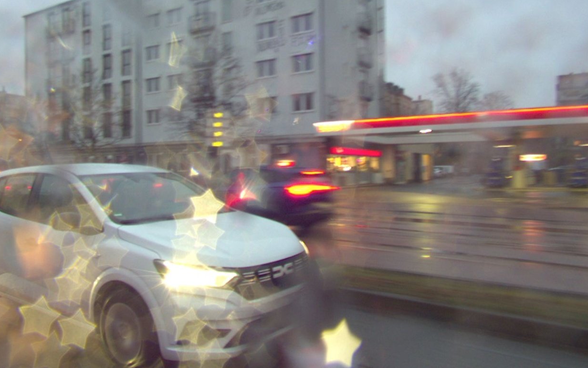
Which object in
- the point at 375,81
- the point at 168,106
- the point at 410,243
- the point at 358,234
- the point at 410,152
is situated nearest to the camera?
the point at 410,243

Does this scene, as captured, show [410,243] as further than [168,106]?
No

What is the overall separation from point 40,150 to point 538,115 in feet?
129

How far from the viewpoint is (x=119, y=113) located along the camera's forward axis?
141 feet

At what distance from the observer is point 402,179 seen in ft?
153

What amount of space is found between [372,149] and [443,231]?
98.2 feet

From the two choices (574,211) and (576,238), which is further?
(576,238)

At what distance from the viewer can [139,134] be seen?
41.6 metres

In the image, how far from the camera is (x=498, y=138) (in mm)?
37532

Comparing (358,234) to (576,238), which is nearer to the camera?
(358,234)

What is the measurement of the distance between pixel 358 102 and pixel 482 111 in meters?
13.2

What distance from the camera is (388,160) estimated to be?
4371 cm

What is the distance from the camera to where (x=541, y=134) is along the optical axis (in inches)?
1321

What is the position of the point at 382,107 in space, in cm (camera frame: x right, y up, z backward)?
(779, 670, -4378)

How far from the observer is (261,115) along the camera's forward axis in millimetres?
35696

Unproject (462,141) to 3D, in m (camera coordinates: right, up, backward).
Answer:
(13.41, 3.37, -40.27)

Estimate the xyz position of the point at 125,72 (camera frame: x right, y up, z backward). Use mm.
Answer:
(-16242, 10400, -43913)

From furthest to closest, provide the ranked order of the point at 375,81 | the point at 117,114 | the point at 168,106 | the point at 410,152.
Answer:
the point at 410,152 > the point at 375,81 > the point at 168,106 > the point at 117,114

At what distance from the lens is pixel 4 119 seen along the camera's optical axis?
542 inches

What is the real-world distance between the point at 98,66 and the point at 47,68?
818 centimetres

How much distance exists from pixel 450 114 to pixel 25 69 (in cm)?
4522

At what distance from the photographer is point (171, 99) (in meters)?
39.8

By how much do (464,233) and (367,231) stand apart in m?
2.39
